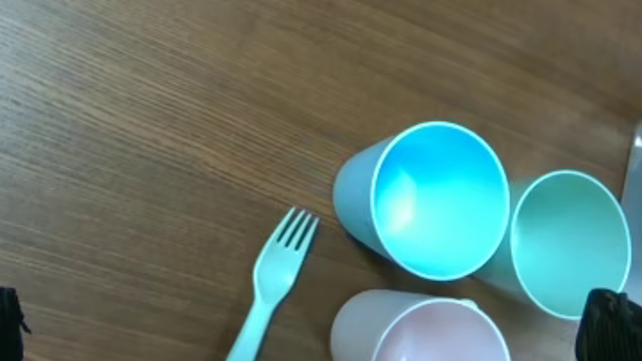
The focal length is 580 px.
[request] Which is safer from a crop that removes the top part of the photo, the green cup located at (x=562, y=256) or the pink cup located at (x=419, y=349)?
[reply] the pink cup
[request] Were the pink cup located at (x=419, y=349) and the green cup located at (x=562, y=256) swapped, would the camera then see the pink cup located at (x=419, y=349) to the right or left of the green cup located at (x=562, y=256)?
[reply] right
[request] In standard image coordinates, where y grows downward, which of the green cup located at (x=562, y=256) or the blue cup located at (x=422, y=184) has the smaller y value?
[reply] the blue cup
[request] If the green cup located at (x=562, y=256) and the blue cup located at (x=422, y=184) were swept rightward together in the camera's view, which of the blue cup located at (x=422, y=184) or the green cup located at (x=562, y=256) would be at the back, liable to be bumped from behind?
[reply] the blue cup
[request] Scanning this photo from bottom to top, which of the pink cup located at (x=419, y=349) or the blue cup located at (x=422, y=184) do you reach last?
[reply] the blue cup
